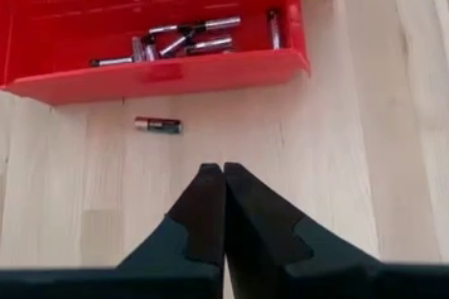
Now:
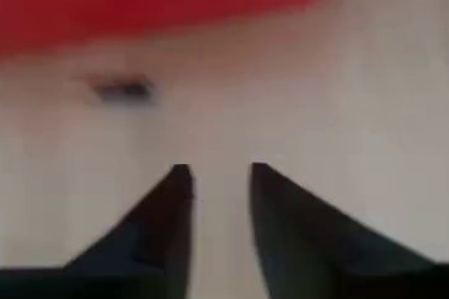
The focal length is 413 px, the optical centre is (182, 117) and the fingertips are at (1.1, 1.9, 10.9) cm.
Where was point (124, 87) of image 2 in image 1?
[166, 123]
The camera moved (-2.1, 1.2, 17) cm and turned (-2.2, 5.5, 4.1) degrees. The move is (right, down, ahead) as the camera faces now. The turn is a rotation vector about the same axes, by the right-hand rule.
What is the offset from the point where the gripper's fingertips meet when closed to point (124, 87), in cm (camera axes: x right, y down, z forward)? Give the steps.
In image 1: (166, 123)
Lens distortion: small
Corrected for the turn = (166, 123) rotated by (2.2, -5.5, -4.1) degrees = (126, 110)
Shift in y = 110 − 87 = 23 px
Pixels from centre = 110 − 117 = -7 px
Depth = (focal length × move down − pixels from centre × move ahead) ÷ shift = (413 × 1.2 − (-7) × 17) ÷ 23 = (495.6 − (-119)) ÷ 23 = 614.6 ÷ 23 = 26.7 cm
Right of the camera = (x − centre x) × depth ÷ focal length = (124 − 182) × 26.7 ÷ 413 = -3.7 cm
Down from the camera = (y − centre y) × depth ÷ focal length = (87 − 117) × 26.7 ÷ 413 = -1.9 cm
From the fingertips = (right, down, depth) − fingertips = (-3.7, -1.9, 26.7) − (1.1, 1.9, 10.9) = (-4.8, -3.8, 15.8) cm
Would closing now pinch that exact spot? no
